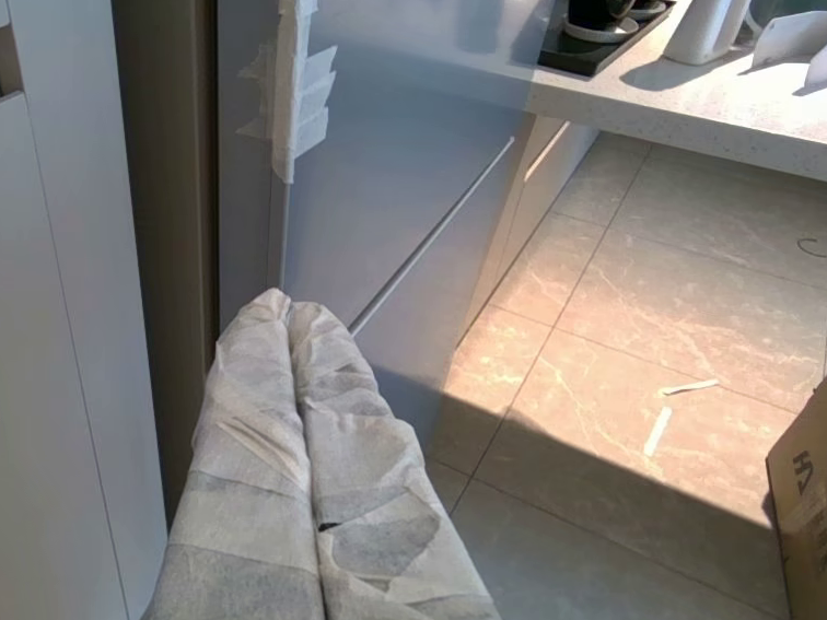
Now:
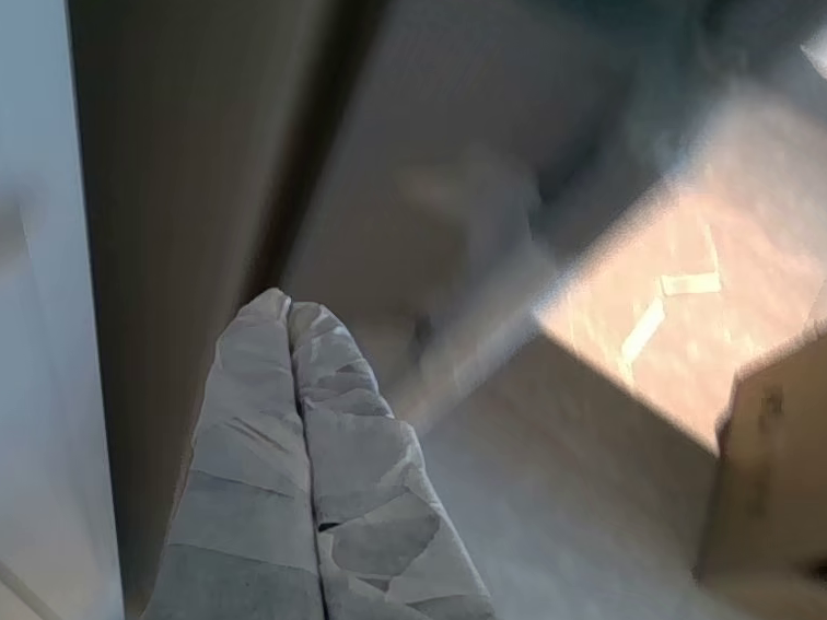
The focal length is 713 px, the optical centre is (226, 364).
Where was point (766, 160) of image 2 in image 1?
[726, 282]
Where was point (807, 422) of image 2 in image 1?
out of view
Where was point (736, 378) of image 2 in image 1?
[764, 458]
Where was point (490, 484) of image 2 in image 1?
[546, 584]
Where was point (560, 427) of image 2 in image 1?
[603, 523]
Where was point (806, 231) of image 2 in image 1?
[786, 332]
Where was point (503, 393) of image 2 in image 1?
[538, 500]
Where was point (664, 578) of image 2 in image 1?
out of view
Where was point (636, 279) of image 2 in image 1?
[638, 389]
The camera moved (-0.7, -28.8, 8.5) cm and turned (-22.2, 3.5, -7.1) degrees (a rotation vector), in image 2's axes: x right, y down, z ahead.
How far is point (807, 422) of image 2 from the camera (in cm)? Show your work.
Same point in image 1: out of view, so can't triangulate
Depth ≈ 121.6 cm
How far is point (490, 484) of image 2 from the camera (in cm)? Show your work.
Same point in image 1: (546, 584)
Lens distortion: small
Without the rotation = (546, 584) rotated by (22.2, -3.5, 7.1) degrees = (470, 332)
Disparity in y = 332 − 484 = -152 px
Pixels from centre = 332 − 364 = -32 px
Depth = (focal length × move down − pixels from centre × move ahead) / disparity = (713 × (-28.8) − (-32) × 8.5) / (-152) = (-20534.4 − (-272)) / (-152) = -20262.4 / (-152) = 133.3 cm
